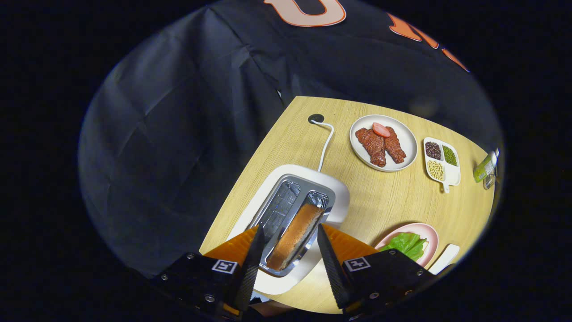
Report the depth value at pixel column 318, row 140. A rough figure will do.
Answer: Roughly 45 cm.
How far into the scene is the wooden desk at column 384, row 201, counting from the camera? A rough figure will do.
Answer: Roughly 29 cm.
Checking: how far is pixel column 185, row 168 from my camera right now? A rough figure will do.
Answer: Roughly 59 cm.
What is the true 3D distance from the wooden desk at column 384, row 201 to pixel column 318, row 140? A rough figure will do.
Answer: Roughly 28 cm.
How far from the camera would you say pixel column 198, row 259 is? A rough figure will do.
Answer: Roughly 6 cm.
